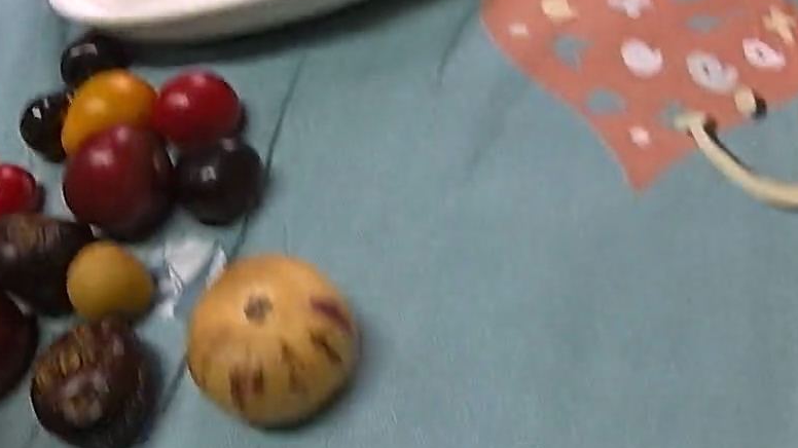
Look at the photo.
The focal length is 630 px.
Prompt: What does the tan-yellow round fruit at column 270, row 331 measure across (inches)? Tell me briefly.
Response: The tan-yellow round fruit at column 270, row 331: about 1.7 inches.

